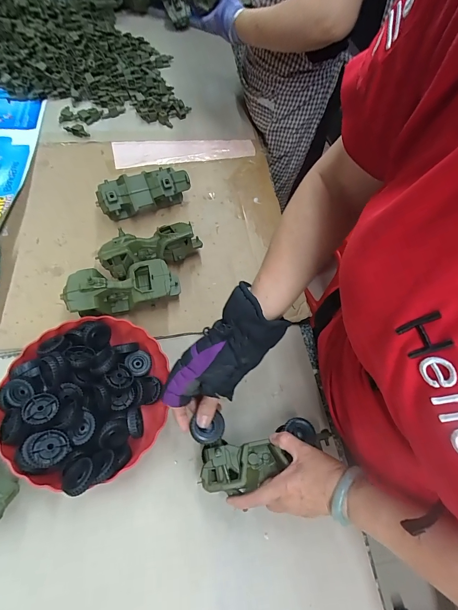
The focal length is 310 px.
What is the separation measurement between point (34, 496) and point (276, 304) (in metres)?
0.433

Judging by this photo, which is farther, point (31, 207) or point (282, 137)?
point (282, 137)

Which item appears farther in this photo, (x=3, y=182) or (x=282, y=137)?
(x=282, y=137)

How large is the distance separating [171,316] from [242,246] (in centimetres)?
21.7

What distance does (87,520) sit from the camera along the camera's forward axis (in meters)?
0.442

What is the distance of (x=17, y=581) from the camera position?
0.413 metres

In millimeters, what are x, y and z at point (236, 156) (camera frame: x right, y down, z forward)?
(20, -386, 818)

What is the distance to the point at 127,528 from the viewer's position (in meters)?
0.442

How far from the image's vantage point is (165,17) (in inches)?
45.52

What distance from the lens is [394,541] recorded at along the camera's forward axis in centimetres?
30.4

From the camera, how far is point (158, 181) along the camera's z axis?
0.656 meters

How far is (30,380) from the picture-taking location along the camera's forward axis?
45.5cm

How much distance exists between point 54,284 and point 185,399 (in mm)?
378

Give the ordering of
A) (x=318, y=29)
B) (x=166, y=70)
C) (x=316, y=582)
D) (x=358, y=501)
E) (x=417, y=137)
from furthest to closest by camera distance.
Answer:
(x=166, y=70) > (x=318, y=29) > (x=316, y=582) > (x=358, y=501) > (x=417, y=137)

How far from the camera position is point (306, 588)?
0.413 meters

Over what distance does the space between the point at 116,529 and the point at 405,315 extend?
47.8 cm

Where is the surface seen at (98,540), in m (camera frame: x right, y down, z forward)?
(-0.181, 0.326, 0.436)

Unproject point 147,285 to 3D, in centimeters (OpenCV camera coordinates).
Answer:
(-14.6, -3.4, 56.5)

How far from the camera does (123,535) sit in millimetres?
439

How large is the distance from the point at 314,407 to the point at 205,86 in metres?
1.087

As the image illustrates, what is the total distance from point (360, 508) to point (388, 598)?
106.0 cm

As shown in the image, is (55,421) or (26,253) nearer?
(55,421)

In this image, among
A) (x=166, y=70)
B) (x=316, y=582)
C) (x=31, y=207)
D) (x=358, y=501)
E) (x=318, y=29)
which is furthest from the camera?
(x=166, y=70)
